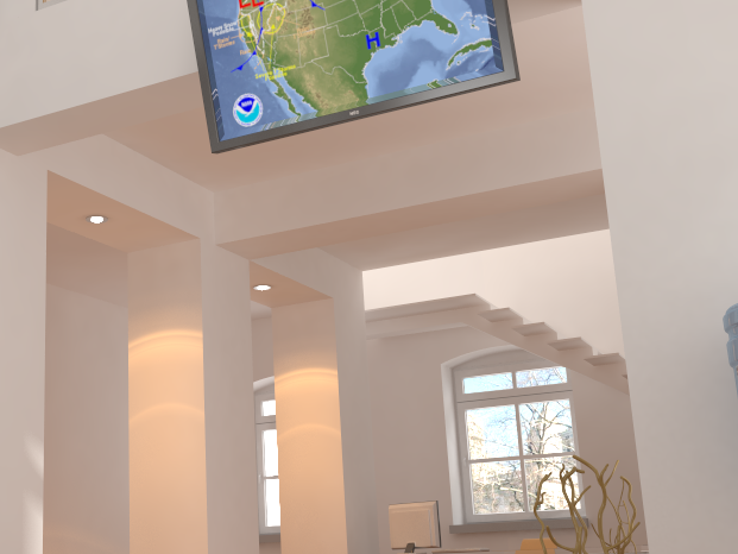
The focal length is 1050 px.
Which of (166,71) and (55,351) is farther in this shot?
(55,351)

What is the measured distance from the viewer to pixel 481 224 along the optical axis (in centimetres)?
889

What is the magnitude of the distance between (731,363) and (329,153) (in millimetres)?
4107

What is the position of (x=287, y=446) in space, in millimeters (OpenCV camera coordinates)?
(-727, 1499, 9282)

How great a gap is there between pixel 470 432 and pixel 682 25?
925cm

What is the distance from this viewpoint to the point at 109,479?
33.6 feet

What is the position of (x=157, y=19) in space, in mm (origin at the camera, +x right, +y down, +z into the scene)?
(-1021, -1243, 5043)

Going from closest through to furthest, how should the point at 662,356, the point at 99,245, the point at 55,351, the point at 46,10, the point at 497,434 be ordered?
the point at 662,356 < the point at 46,10 < the point at 99,245 < the point at 55,351 < the point at 497,434

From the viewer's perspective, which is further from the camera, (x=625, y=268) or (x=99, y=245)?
(x=99, y=245)

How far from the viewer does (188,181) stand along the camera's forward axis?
738cm

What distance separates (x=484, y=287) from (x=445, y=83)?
675 cm

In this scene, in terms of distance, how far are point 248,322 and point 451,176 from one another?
197 centimetres

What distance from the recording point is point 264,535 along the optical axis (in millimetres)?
11210

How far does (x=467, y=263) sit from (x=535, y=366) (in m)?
1.26

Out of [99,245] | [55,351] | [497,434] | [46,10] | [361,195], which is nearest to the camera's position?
[46,10]

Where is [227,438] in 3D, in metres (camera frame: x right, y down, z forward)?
(-0.99, 1.13, 7.32)

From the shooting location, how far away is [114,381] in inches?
416

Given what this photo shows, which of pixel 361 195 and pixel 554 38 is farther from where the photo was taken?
pixel 361 195

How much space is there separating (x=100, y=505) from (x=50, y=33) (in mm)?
5948

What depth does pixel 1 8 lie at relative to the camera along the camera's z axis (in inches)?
216

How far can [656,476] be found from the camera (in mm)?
3715

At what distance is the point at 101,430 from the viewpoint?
10242 millimetres

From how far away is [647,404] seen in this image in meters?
3.78
